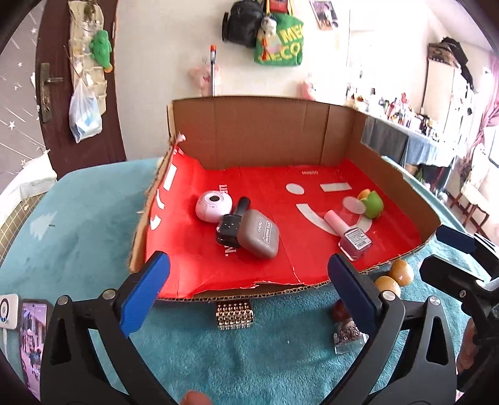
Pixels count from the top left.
Relative to the pale round gadget, is the studded metallic block at (x=234, y=315) farther from or closer to the camera?
[A] farther
[B] closer
[B] closer
Is the pale round gadget wider than 0.02m across?
[A] Yes
[B] No
[A] Yes
Ignoring left and right, is the studded metallic block at (x=234, y=315) up or down from the pale round gadget in the picture?
[A] down
[B] up
[A] down
Ignoring left and right, is the studded metallic block at (x=234, y=315) up or down from the grey rounded eye-shadow case at (x=260, y=238) in the picture?
[A] up
[B] down
[B] down
